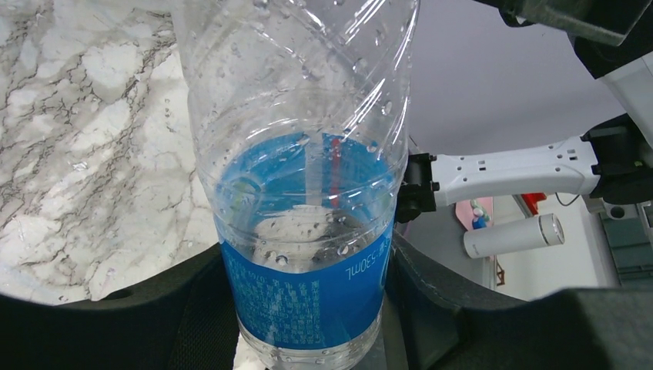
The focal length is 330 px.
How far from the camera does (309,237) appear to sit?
0.269 feet

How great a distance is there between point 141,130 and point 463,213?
78.0cm

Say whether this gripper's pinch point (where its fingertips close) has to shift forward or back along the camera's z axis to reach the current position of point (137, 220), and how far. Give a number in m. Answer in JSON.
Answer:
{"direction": "forward", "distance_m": 0.175}

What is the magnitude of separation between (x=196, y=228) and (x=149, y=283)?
11.73 inches

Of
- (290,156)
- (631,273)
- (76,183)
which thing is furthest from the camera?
(631,273)

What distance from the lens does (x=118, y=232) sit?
0.309 meters

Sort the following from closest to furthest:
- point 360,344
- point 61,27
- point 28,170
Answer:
point 360,344
point 28,170
point 61,27

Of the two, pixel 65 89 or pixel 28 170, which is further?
pixel 65 89

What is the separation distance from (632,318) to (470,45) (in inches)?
27.88

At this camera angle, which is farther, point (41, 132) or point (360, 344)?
point (41, 132)

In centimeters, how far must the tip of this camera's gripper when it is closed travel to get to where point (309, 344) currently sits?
6.0

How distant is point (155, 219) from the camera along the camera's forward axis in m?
0.336

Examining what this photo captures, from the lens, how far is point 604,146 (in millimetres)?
393

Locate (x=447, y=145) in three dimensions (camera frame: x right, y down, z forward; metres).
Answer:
(0.284, -0.107, 0.807)

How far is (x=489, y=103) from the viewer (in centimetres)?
70.2

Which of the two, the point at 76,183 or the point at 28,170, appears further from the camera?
the point at 76,183

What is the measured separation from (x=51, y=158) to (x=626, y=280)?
2762 millimetres

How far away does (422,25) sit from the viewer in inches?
24.99

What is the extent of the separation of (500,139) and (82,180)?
0.769m

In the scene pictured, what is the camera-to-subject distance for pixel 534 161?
421 millimetres

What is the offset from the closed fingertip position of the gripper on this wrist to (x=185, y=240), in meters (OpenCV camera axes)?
(-0.146, 0.036, 0.203)

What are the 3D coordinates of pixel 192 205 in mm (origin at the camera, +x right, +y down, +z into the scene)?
(-153, 18, 369)

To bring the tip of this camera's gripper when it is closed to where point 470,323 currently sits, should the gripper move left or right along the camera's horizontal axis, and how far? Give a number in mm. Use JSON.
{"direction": "right", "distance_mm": 29}

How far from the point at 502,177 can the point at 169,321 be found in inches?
17.72

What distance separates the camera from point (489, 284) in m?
0.900

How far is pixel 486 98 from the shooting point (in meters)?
0.697

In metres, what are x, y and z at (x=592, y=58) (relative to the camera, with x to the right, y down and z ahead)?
(0.216, -0.107, 0.271)
